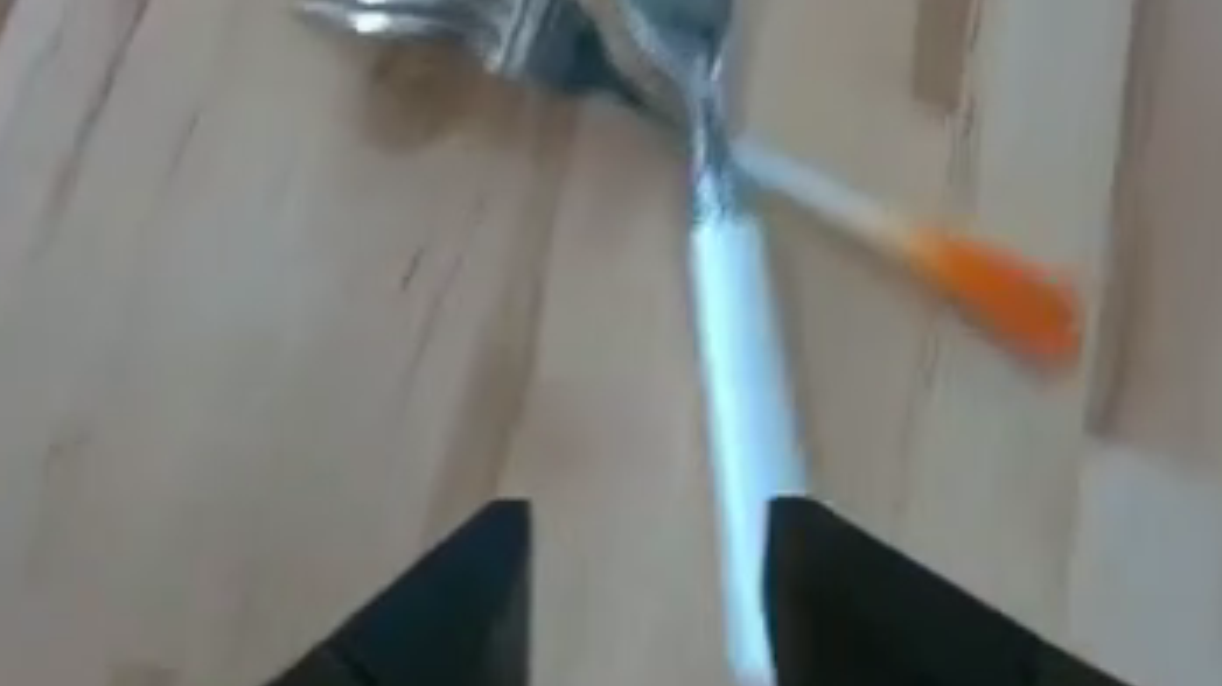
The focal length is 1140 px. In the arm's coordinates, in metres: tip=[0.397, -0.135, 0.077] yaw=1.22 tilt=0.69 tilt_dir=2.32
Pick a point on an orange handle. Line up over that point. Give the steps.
Orange handle: at (992, 281)
Spot straight below the gripper: (445, 593)
Offset right in the image ≈ 0.113 m
Offset up in the image ≈ 0.065 m
Image right, in the arm's axes = (cos(yaw), sin(yaw)) = (cos(1.22), sin(1.22)) = (0.344, 0.939)
Image up, in the arm's axes = (-sin(yaw), cos(yaw)) = (-0.939, 0.344)
Move = offset right * image right + offset up * image up = 0.113 * (0.344, 0.939) + 0.065 * (-0.939, 0.344) = (-0.022, 0.128) m
Goal = tip + move = (0.397, -0.135) + (-0.022, 0.128) = (0.375, -0.007) m
Length of the move = sqrt((-0.022)^2 + 0.128^2) = 0.130 m
Lined up before the move (within 0.02 m)? 0.130 >= 0.02, so no
